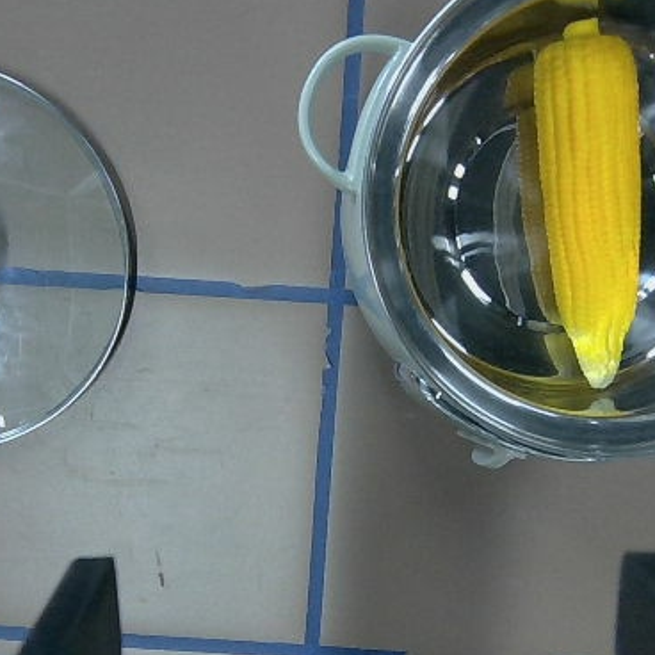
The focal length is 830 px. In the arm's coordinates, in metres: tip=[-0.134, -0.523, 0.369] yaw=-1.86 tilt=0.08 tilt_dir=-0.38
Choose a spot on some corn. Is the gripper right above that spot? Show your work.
Corn: at (586, 88)
Where the gripper would land: (334, 364)
Error right in the picture ≈ 0.123 m
Error up in the picture ≈ 0.146 m
Picture right, in the arm's axes = (cos(yaw), sin(yaw)) = (cos(-1.86), sin(-1.86)) = (-0.285, -0.958)
Picture up, in the arm's axes = (-sin(yaw), cos(yaw)) = (0.958, -0.285)
Move = error right × picture right + error up × picture up = 0.123 × (-0.285, -0.958) + 0.146 × (0.958, -0.285) = (0.105, -0.159) m
Target = tip + move = (-0.134, -0.523) + (0.105, -0.159) = (-0.029, -0.682) m
Length of the move = √(0.105² + (-0.159)²) = 0.191 m
Lined up (within 0.02 m)? 0.191 ≥ 0.02, so no
